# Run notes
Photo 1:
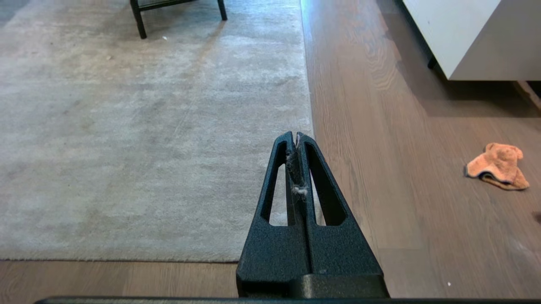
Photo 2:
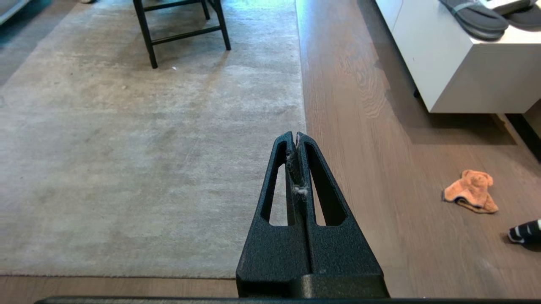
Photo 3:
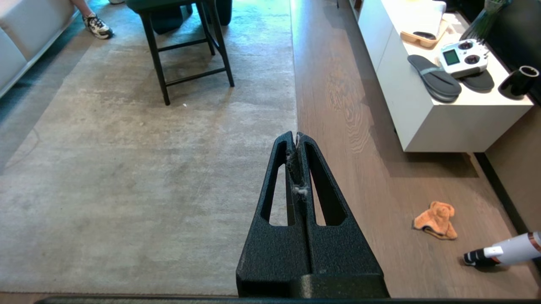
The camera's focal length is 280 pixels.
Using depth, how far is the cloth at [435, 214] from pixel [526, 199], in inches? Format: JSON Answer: {"result_in": 13.9}
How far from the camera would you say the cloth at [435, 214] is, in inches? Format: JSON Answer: {"result_in": 45.9}
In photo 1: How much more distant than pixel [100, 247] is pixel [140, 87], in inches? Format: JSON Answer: {"result_in": 14.0}
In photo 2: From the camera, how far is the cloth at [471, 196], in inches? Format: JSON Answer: {"result_in": 37.3}
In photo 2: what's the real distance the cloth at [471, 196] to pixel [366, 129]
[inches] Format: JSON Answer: {"result_in": 17.5}
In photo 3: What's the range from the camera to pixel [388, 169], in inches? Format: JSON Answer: {"result_in": 52.9}
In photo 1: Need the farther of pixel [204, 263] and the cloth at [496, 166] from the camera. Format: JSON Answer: {"result": "cloth at [496, 166]"}
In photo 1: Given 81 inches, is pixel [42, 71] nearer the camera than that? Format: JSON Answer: {"result": true}
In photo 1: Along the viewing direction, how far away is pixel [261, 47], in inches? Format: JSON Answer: {"result_in": 48.6}
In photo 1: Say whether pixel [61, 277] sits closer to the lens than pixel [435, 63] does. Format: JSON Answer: {"result": true}
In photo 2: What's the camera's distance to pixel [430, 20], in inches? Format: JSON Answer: {"result_in": 41.7}
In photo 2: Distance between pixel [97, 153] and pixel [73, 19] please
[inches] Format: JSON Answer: {"result_in": 46.0}
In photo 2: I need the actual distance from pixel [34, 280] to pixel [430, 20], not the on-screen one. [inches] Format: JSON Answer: {"result_in": 63.5}
